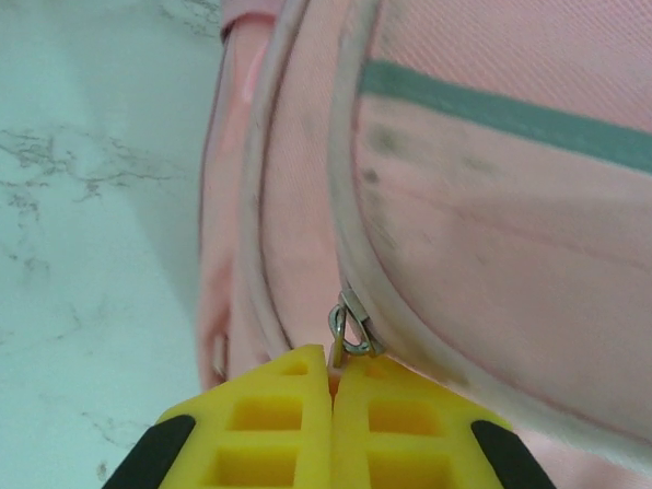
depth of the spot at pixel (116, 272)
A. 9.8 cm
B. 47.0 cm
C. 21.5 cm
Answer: C.
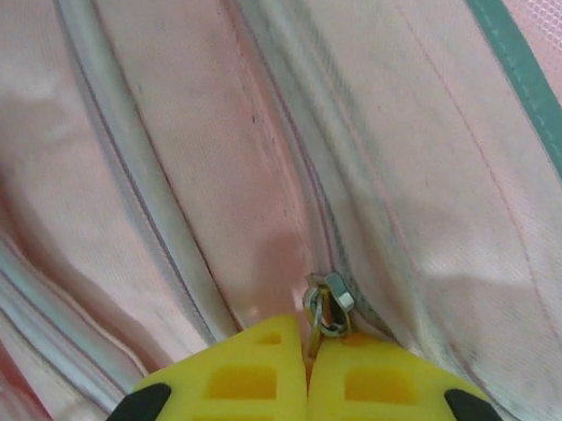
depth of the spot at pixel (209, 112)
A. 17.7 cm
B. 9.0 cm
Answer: B.
